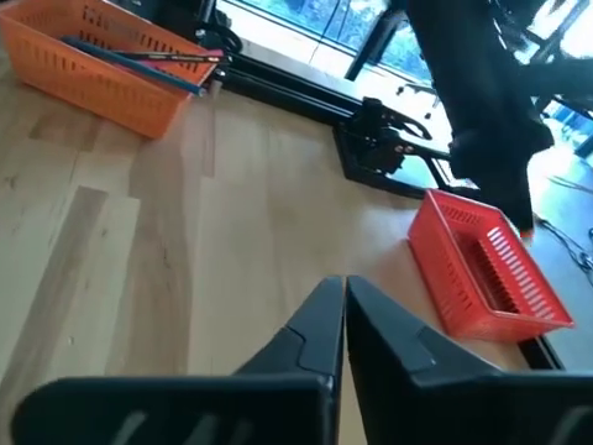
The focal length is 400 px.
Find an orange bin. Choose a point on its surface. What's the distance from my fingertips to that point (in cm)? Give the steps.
Where the fingertips would meet: pixel (349, 290), depth ≈ 10.9 cm
Orange bin: pixel (513, 294), depth ≈ 41.0 cm
Forward = object depth - fingertip depth = 41.0 - 10.9 = 30.1 cm
Right of the fingertips ≈ 19.8 cm
Down from the fingertips ≈ 5.6 cm
Straight-line distance = sqrt(forward^2 + right^2 + down^2) = sqrt(30.1^2 + 19.8^2 + 5.6^2) = 36.5 cm
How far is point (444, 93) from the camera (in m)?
0.349
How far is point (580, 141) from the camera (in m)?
4.624
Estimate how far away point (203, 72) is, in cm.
39.0
